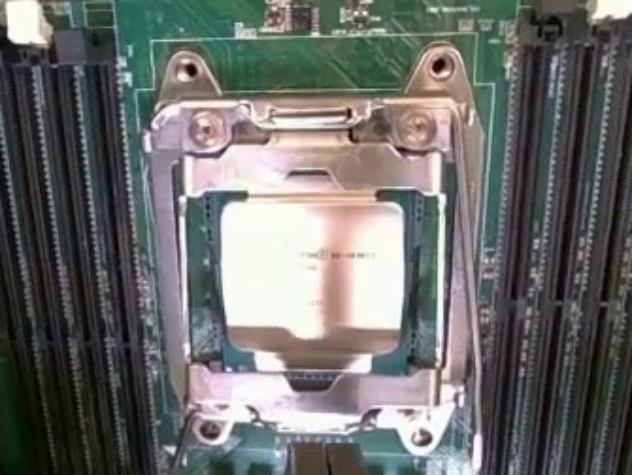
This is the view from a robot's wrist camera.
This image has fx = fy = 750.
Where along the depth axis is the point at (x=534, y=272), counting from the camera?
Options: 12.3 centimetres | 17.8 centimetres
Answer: 17.8 centimetres
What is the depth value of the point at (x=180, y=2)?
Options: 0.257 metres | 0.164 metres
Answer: 0.164 metres
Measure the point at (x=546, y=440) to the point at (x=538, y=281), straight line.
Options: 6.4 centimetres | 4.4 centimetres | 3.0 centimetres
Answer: 4.4 centimetres
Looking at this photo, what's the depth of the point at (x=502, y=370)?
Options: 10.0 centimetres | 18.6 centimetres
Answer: 18.6 centimetres
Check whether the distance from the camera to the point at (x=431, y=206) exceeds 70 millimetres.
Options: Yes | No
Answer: Yes
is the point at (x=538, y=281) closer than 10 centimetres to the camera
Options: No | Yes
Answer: No
